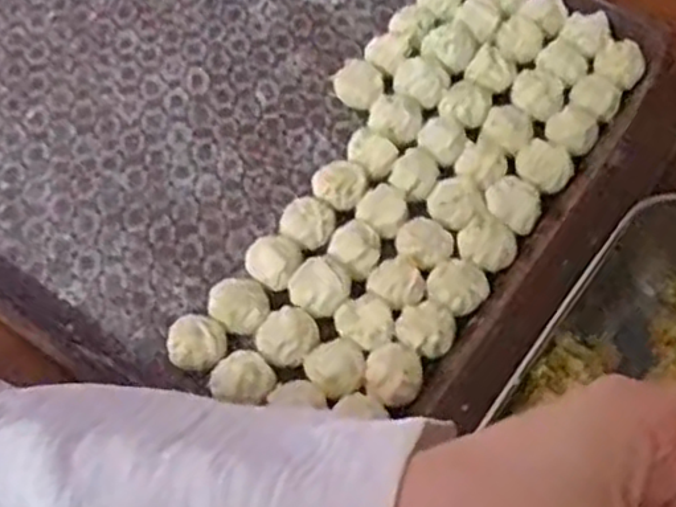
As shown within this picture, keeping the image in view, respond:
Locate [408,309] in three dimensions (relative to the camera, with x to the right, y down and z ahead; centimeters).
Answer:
(2.9, 2.3, 34.0)

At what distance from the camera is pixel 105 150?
39.3 cm

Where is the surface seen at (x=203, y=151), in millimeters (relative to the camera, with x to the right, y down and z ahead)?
(-62, -47, 393)

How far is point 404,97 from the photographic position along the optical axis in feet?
1.292

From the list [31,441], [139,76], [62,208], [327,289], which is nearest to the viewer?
[31,441]

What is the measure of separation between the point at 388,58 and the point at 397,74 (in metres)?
0.011

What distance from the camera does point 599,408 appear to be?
21.7 centimetres

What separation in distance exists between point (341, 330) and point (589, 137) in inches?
5.95

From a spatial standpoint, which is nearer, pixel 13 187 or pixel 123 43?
pixel 13 187

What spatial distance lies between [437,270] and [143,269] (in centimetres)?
12.5

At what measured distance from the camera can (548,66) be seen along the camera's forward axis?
15.89 inches

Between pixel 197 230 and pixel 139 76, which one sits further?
pixel 139 76

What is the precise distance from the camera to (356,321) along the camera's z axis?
33.6cm

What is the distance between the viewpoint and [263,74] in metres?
0.415

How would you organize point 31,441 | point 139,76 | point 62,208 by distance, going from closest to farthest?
point 31,441 → point 62,208 → point 139,76

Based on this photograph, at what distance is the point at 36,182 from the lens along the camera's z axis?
1.256ft

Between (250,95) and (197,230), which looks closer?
(197,230)

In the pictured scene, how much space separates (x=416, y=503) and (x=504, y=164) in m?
0.204

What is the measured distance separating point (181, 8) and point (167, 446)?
0.863 ft

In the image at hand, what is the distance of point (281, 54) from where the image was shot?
422 mm

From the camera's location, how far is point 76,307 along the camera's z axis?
352 millimetres

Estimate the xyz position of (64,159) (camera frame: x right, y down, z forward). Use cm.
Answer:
(-12.5, -4.3, 38.9)

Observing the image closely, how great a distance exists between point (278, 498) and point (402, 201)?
0.577ft
